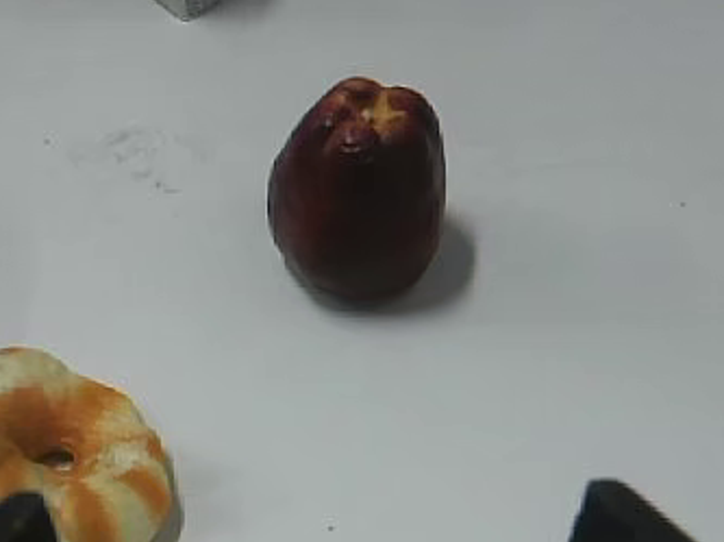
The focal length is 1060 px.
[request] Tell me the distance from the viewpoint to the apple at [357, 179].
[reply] The camera is 0.385 m from the apple at [357, 179].
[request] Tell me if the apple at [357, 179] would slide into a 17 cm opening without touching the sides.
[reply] yes
